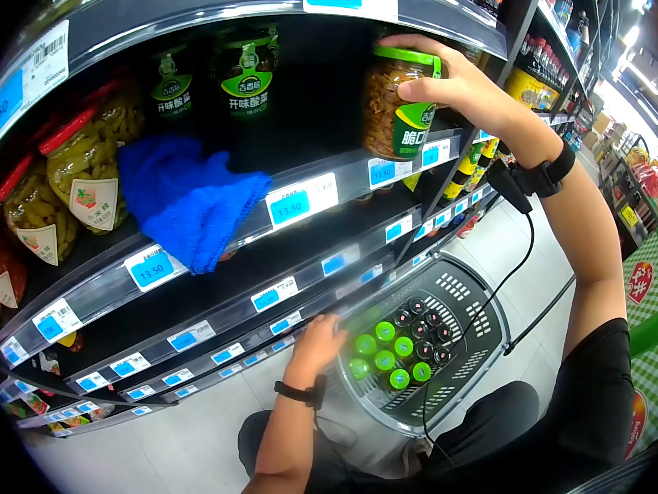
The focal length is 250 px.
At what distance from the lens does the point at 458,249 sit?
4.045ft

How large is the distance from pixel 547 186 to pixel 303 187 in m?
0.26

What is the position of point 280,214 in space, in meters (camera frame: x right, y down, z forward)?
(-0.049, -0.032, 0.248)

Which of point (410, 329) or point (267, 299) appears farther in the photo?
point (410, 329)

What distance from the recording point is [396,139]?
22.2 centimetres

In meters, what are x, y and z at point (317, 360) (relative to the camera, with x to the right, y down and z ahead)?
(-0.022, 0.195, 0.403)

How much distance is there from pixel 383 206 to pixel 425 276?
0.37m

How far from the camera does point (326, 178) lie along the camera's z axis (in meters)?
0.26

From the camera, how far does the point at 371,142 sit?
23.9 centimetres

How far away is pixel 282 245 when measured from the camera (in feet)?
1.47

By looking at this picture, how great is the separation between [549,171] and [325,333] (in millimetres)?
425

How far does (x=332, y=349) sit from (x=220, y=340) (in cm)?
24.8

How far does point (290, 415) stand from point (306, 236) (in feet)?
1.03

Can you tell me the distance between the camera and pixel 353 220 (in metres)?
0.49

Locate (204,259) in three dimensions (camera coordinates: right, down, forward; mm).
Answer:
(-97, 11, 179)

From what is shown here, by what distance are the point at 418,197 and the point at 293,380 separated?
0.46 m

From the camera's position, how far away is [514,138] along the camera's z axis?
0.578 ft

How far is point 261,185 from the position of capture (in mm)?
205

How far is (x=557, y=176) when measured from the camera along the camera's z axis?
16.6cm
